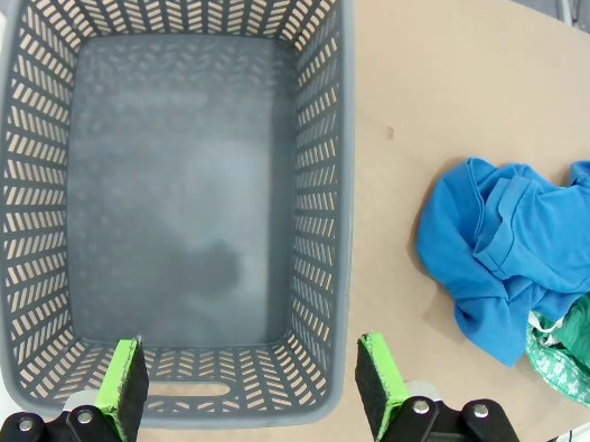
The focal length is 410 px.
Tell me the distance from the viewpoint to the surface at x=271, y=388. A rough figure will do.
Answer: 11 inches
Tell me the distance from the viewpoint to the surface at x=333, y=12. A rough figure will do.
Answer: 10 inches
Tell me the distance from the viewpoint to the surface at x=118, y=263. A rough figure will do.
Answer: 13 inches
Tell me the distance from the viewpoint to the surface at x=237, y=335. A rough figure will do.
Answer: 14 inches
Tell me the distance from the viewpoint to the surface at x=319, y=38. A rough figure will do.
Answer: 11 inches
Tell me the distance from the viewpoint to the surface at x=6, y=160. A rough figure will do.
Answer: 8 inches
